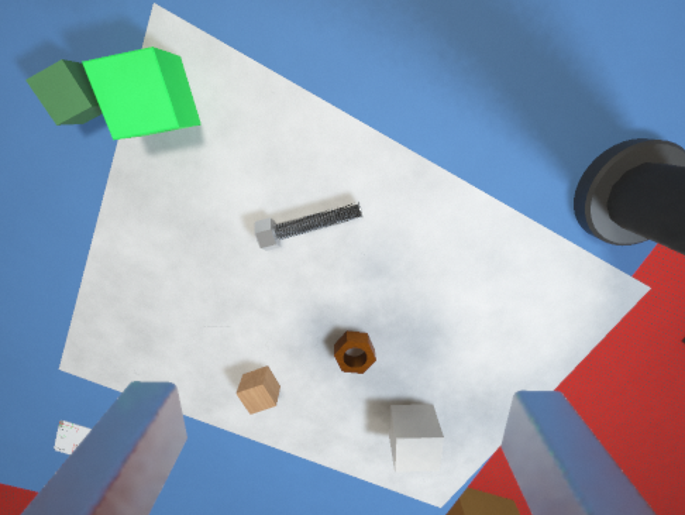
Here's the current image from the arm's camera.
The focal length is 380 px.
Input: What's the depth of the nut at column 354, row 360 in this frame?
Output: 39.6 cm.
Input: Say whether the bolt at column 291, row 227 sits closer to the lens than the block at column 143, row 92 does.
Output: No.
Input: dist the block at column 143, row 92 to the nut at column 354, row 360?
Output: 29.9 cm.
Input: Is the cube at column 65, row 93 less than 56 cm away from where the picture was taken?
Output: Yes.
